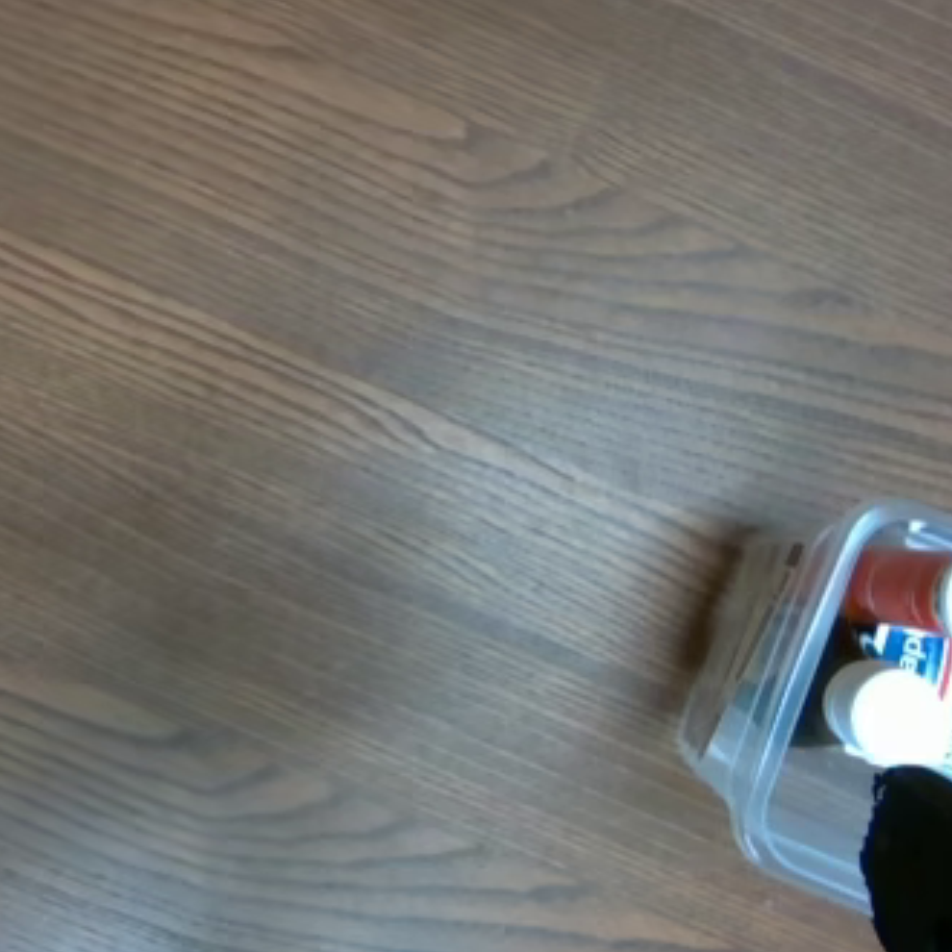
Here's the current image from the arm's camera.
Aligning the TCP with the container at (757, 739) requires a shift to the right.
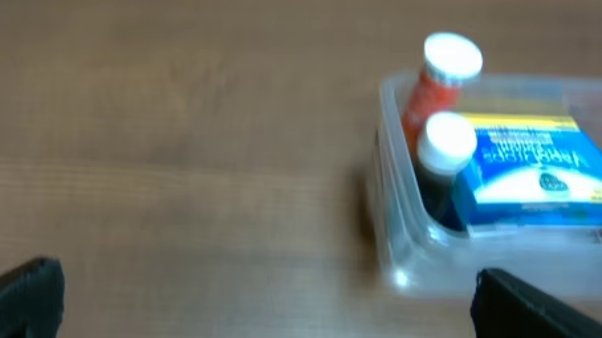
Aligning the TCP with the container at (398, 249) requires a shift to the right.
